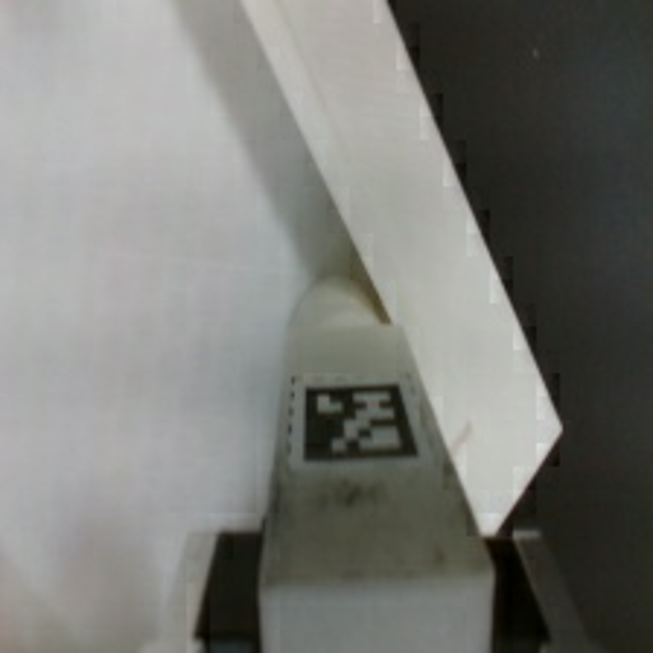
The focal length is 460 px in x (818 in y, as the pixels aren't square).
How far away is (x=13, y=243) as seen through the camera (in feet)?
0.46

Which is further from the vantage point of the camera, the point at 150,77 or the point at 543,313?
the point at 543,313

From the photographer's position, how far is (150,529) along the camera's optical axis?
0.516 ft

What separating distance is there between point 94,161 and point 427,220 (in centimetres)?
9.8

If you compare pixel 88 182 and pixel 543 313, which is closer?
pixel 88 182

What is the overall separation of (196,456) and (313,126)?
7.8 centimetres

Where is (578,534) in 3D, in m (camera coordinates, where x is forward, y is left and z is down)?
(0.177, -0.095, 0.046)

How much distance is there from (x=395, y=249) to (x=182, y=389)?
75 millimetres

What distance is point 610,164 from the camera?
0.510ft

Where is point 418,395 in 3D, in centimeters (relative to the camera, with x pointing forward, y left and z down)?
(8.6, -1.6, 0.8)

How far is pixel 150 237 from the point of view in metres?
0.14

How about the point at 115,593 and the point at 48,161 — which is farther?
the point at 115,593

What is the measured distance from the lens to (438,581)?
0.06 m

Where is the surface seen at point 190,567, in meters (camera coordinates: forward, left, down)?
(0.078, 0.024, 0.023)

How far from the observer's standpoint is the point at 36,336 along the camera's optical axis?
0.14 metres

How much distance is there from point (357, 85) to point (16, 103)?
9.9 cm

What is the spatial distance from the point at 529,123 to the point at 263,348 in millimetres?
96

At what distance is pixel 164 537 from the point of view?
0.520 ft

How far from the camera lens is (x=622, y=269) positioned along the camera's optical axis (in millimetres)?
162

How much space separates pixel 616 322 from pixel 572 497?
0.130 feet

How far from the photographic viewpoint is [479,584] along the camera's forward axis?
62mm
